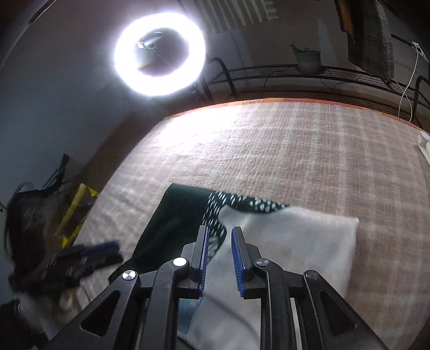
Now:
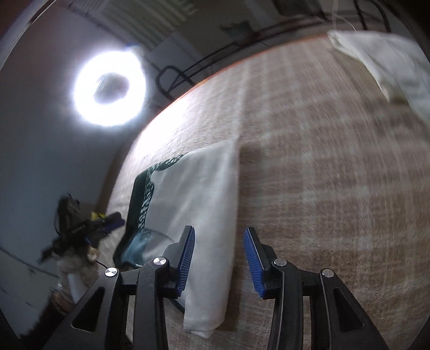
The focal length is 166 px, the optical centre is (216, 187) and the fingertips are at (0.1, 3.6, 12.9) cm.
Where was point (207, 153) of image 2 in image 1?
[322, 227]
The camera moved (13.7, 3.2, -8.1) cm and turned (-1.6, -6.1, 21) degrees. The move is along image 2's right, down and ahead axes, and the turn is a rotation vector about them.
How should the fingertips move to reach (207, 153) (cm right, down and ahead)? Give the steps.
In image 1: (322, 227)
Lens distortion: too large to triangulate
Depth by eye ≈ 20.0 cm
Right of the camera = (x − centre x) × depth ÷ focal length = (207 − 216) × 20.0 ÷ 166 = -1.1 cm
Down from the camera = (y − centre y) × depth ÷ focal length = (153 − 187) × 20.0 ÷ 166 = -4.1 cm
Offset = (right, down, depth) − fingertips = (-1.1, -4.1, 20.0) − (0.1, 3.6, 12.9) = (-1.2, -7.7, 7.1) cm
Is that point where the fingertips would close? no
